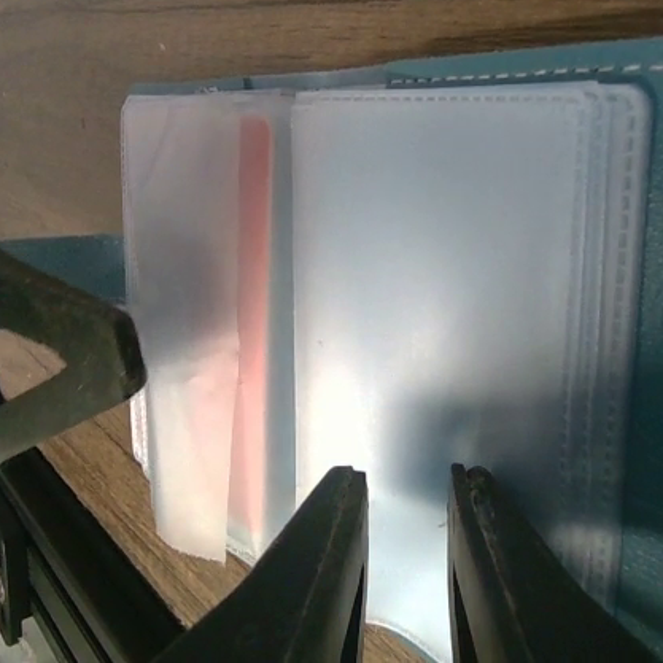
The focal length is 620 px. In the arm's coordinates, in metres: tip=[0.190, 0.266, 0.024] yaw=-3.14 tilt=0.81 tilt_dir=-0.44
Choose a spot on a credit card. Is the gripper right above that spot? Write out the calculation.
Credit card: at (256, 329)
Going straight down, the gripper lands at: (433, 493)
Gap right in the picture: about -0.045 m
Gap up in the picture: about 0.021 m
Picture right, in the arm's axes = (cos(yaw), sin(yaw)) = (cos(-3.14), sin(-3.14)) = (-1.000, -0.002)
Picture up, in the arm's axes = (-sin(yaw), cos(yaw)) = (0.002, -1.000)
Move = gap right * picture right + gap up * picture up = -0.045 * (-1.000, -0.002) + 0.021 * (0.002, -1.000) = (0.045, -0.021) m
Goal = tip + move = (0.190, 0.266) + (0.045, -0.021) = (0.235, 0.245) m
Distance to move = sqrt(0.045^2 + (-0.021)^2) = 0.050 m
Lined up (within 0.02 m)? 0.050 >= 0.02, so no
